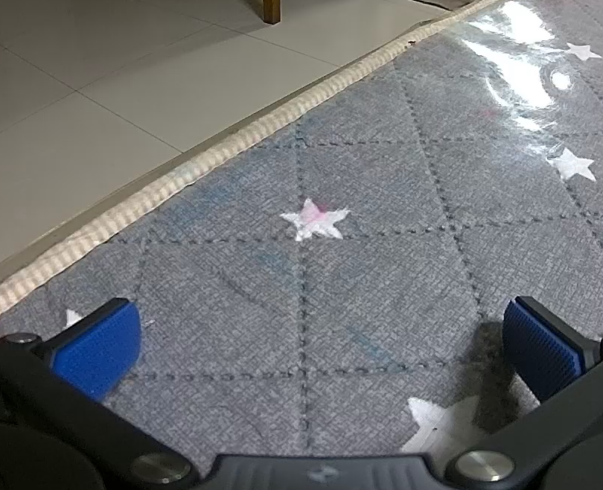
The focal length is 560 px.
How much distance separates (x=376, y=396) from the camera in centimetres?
14.9

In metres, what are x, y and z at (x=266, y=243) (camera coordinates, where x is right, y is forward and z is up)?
(-0.012, 0.192, 0.000)

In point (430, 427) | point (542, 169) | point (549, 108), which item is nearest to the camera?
point (430, 427)

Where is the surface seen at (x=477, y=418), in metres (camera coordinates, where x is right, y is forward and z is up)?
(0.047, 0.142, -0.049)

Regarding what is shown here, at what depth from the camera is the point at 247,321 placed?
0.169m

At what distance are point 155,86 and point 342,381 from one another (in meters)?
1.592

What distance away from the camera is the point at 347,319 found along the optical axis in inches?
6.63

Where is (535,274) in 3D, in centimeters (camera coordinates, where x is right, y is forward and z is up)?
(7.9, 17.7, -1.1)

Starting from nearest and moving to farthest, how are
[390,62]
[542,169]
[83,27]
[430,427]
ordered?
[430,427] → [542,169] → [390,62] → [83,27]

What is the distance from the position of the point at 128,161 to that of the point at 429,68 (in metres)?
1.183

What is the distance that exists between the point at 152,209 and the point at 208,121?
1.311 metres

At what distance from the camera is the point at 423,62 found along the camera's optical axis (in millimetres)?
283

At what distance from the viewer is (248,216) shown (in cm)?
20.2

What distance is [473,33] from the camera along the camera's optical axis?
311 millimetres

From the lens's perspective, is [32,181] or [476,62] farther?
[32,181]

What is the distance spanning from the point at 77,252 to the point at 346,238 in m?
0.097

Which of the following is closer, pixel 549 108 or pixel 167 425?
pixel 167 425

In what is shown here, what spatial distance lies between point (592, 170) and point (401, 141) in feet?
0.280

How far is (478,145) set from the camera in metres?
0.229

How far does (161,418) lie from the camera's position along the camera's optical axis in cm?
14.5

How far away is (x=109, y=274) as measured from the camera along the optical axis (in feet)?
0.597

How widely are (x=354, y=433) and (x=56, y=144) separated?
146.6cm

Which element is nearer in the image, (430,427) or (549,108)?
(430,427)
